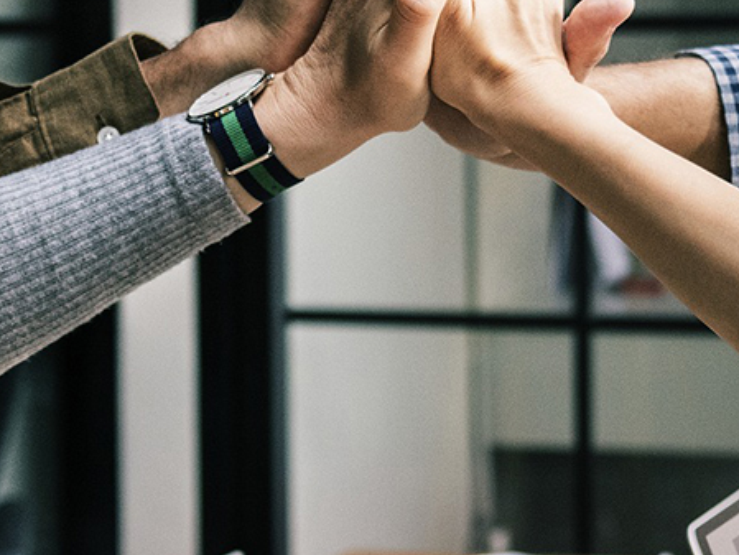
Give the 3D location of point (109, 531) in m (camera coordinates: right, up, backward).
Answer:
(-0.54, -0.53, -3.57)

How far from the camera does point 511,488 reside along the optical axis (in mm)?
3508

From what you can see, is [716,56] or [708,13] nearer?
[716,56]

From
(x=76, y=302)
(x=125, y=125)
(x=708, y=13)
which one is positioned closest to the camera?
(x=76, y=302)

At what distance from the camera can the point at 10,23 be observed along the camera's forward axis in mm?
3532

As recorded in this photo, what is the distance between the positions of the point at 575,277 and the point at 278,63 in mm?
2113

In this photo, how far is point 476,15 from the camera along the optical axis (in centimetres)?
128

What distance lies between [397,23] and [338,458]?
2439 millimetres

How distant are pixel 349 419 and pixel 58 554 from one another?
681 millimetres

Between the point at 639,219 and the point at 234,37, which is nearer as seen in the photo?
the point at 639,219

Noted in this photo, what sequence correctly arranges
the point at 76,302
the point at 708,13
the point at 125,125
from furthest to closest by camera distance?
the point at 708,13 > the point at 125,125 > the point at 76,302

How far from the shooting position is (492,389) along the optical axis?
349 centimetres

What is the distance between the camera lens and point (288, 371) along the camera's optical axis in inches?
141

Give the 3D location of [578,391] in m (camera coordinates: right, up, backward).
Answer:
(0.44, -0.24, -3.42)

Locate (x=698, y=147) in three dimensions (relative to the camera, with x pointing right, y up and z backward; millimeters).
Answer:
(277, 109, -1367)

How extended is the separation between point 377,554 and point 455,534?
1.08m

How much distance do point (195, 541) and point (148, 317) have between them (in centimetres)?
48

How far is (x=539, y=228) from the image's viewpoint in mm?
3431

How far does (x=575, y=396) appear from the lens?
3.43m

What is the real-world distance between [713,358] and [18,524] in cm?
139

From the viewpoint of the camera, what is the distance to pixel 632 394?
3.40m

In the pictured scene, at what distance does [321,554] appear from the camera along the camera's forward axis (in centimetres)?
364

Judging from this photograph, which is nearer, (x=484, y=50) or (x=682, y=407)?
(x=484, y=50)
